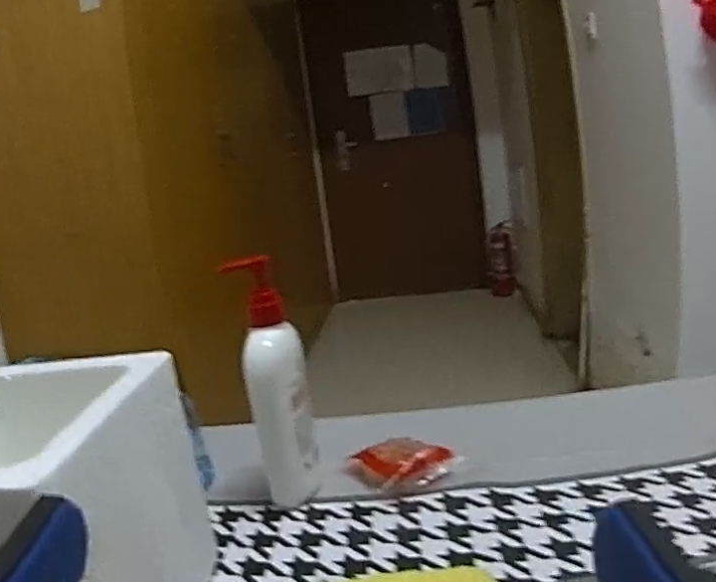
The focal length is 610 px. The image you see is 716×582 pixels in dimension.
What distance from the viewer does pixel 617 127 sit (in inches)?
62.75

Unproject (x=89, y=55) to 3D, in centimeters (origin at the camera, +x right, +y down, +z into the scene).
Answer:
(-68.9, -62.1, 138.8)

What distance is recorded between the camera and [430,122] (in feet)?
12.458

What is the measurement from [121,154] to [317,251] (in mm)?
2288

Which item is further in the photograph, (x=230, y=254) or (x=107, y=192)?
(x=230, y=254)

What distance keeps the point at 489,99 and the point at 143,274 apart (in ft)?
9.401

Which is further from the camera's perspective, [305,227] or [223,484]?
[305,227]

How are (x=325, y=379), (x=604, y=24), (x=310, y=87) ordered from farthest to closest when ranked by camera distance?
1. (x=310, y=87)
2. (x=325, y=379)
3. (x=604, y=24)

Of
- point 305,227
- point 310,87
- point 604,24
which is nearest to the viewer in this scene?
point 604,24

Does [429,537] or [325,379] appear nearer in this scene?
[429,537]

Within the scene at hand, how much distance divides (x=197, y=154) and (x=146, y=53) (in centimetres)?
41.7

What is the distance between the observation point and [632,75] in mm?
1391

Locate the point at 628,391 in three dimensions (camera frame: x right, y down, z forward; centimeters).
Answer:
(28.0, 10.0, 57.9)

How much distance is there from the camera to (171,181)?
5.347 feet

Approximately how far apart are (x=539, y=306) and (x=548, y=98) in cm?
105.2

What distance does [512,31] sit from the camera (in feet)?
9.216

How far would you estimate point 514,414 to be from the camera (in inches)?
22.69

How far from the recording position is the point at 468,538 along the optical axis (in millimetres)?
398

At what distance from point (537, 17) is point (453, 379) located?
1699mm

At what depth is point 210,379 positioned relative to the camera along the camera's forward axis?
1781 millimetres

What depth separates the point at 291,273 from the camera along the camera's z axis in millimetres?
2980

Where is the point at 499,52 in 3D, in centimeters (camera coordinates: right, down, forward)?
(83.4, -140.7, 332.6)

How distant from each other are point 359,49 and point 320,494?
3678 mm
